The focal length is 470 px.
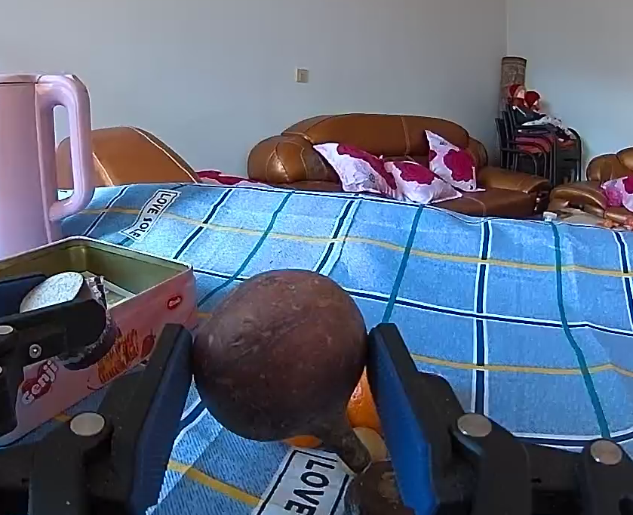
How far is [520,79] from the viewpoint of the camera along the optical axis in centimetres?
405.7

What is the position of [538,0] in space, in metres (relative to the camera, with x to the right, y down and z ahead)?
(2.281, -2.468, 3.715)

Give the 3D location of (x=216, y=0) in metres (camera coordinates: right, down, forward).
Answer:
(-0.568, -1.493, 2.360)

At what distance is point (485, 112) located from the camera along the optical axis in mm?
4078

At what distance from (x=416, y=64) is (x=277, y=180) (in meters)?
1.75

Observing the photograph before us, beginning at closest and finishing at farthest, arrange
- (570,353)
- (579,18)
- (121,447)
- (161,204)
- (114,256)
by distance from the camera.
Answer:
(121,447) < (570,353) < (114,256) < (161,204) < (579,18)

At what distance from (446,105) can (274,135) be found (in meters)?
1.73

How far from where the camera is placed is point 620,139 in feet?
11.15

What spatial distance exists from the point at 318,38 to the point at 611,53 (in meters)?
2.76

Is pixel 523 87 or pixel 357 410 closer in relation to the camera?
pixel 357 410

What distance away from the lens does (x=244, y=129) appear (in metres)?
2.71

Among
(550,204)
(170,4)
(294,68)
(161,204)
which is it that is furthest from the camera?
(550,204)

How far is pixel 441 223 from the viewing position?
0.48 meters

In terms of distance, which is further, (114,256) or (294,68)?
(294,68)

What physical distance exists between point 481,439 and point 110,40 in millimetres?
2571

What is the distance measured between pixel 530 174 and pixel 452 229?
365.5cm

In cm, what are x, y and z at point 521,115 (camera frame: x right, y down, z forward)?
(183.8, -120.7, 367.8)

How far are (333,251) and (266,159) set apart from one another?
2.24m

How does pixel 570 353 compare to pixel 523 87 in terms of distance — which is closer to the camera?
pixel 570 353

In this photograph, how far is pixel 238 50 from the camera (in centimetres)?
253.7

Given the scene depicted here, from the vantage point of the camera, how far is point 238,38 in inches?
99.02

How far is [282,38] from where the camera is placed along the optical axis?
2.69 metres

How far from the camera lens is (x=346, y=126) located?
289.6 centimetres
